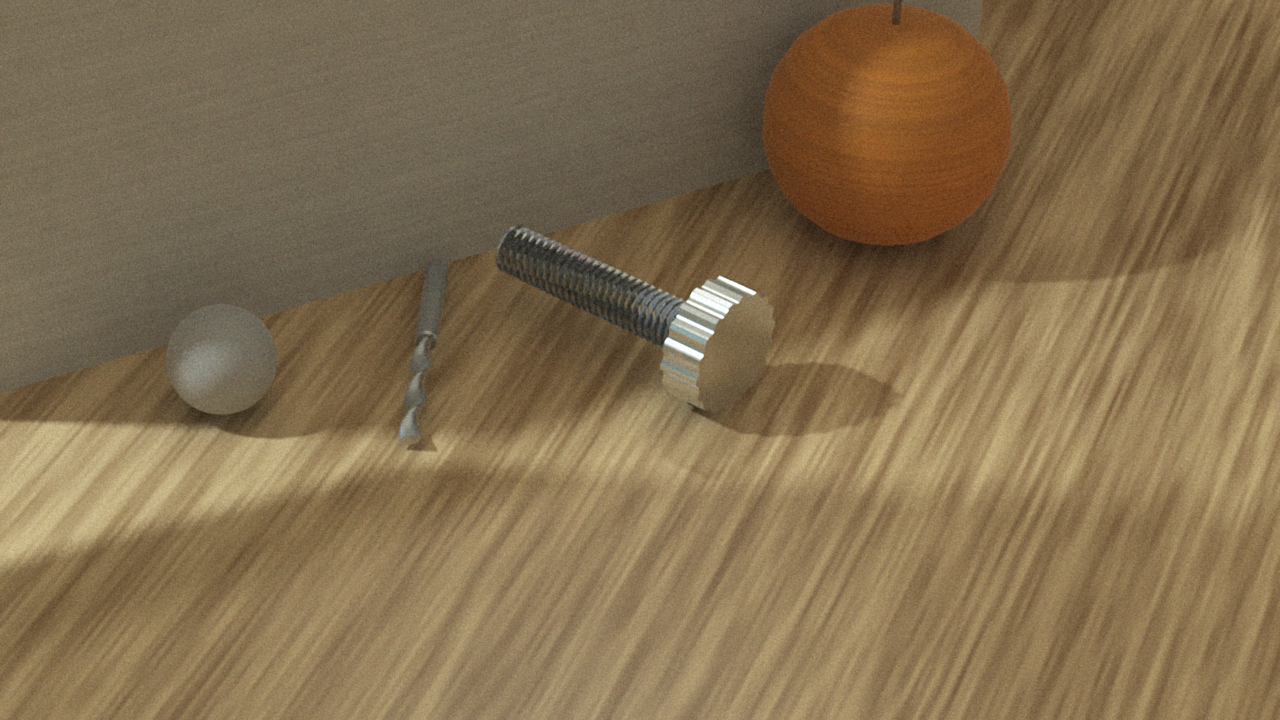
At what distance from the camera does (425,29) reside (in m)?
1.022

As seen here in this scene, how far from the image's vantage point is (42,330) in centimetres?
100.3

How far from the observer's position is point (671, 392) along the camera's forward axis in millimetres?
1007

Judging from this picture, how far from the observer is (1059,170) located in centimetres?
113.4

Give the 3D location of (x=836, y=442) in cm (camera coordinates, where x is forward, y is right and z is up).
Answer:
(100.2, 5.8, -2.4)

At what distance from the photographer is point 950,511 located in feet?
3.202

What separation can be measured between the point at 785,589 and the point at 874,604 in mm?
25

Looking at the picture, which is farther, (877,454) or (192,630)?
(877,454)

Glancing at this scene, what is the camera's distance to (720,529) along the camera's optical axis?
37.99 inches

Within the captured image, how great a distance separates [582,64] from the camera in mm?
1062

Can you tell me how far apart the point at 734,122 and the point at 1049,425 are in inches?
6.44

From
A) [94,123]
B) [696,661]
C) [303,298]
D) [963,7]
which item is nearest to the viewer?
[696,661]

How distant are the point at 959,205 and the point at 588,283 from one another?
124mm

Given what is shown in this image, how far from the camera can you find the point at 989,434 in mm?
1008

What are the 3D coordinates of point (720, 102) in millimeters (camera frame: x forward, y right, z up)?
(1101, 26, 83)

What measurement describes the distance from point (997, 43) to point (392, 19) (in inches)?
10.87

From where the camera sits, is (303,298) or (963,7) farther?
(963,7)

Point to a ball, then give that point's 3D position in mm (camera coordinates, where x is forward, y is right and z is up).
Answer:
[221, 359], at (981, -120, 0)
